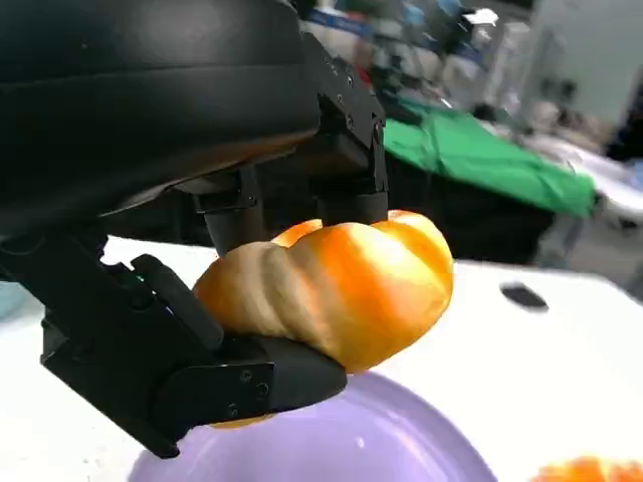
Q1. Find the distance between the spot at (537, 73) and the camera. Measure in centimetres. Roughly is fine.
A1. 127 cm

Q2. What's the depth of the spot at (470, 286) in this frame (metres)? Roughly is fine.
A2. 0.50 m

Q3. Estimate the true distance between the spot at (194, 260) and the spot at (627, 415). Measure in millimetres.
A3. 432 mm

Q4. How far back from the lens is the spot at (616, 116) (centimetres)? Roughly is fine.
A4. 102 cm

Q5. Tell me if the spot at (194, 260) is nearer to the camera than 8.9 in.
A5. no

